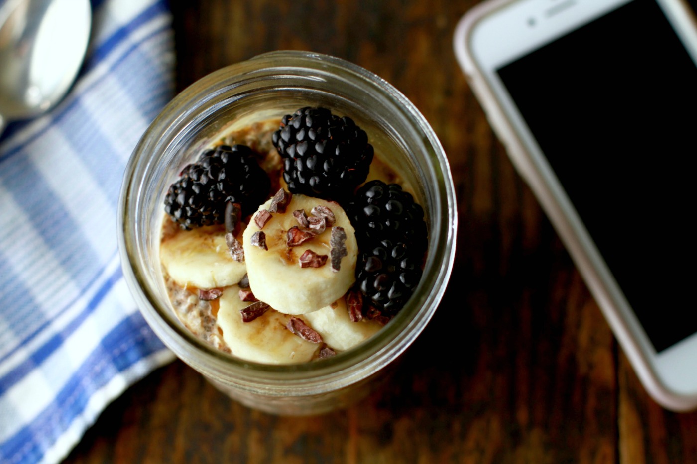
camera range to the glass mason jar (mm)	264
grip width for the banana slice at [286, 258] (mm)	29
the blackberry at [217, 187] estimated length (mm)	26
